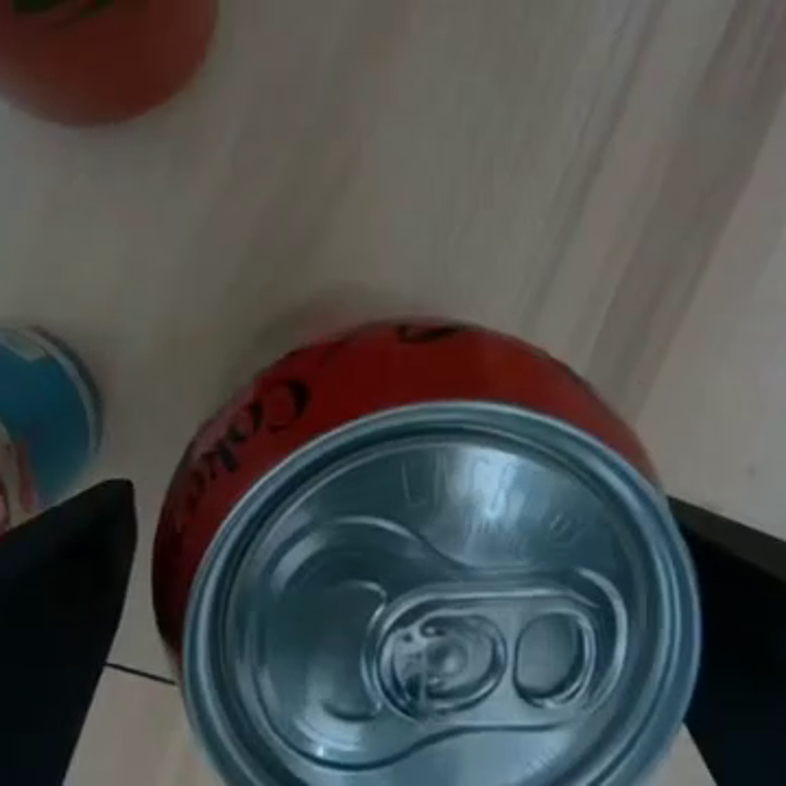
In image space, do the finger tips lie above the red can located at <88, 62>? No.
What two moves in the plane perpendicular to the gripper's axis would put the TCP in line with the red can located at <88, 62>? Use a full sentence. The gripper should go 5.3 centimeters to the left and 6.9 centimeters up.
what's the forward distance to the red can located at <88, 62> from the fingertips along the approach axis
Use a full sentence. Only counting the approach direction, the red can located at <88, 62> is forward of the fingertip plane by 4.1 centimeters.
